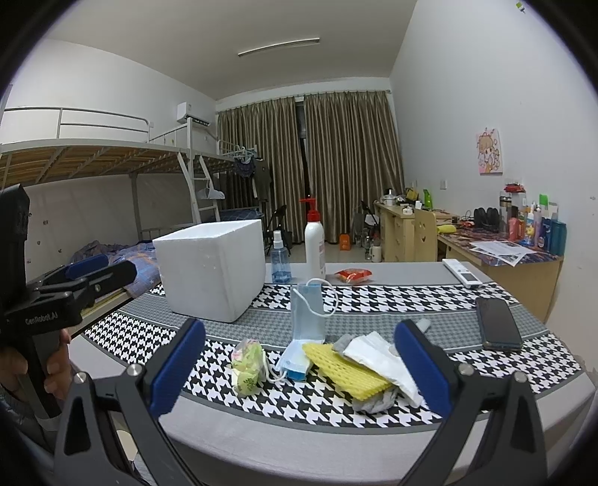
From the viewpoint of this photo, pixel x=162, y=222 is 9 ft away.
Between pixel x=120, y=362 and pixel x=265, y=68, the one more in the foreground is pixel x=120, y=362.
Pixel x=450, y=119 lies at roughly 5 ft from the camera.
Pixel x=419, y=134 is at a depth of 8 ft.
